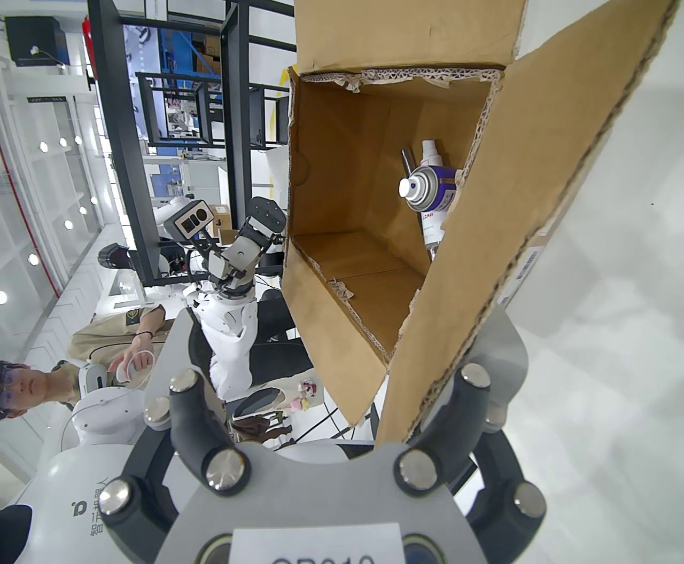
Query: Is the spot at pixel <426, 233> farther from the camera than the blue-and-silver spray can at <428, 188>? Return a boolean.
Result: True
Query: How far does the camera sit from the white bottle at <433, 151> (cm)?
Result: Approximately 32.6 cm.
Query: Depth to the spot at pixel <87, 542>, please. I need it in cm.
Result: 27.6 cm from the camera.
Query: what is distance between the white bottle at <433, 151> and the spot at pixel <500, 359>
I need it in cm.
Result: They're about 32.7 cm apart.
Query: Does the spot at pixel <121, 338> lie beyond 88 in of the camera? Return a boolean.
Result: False
